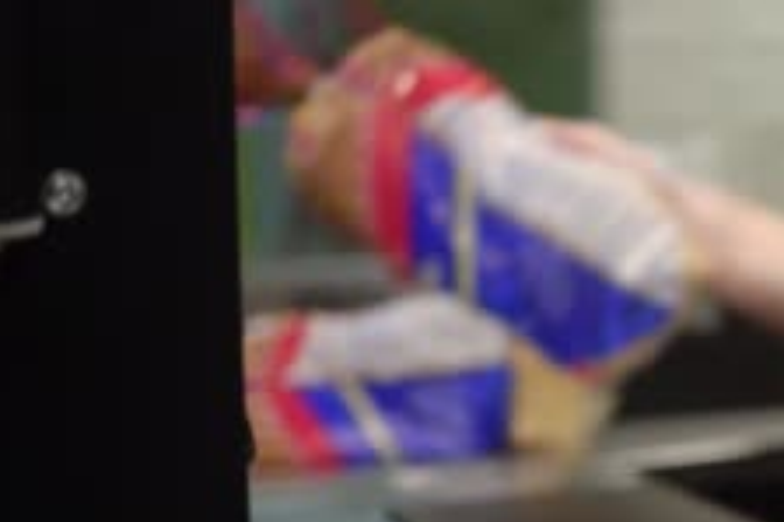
Compute the depth of the snack bag at pixel x=498, y=222 in camera coordinates. In cm, please.
157 centimetres
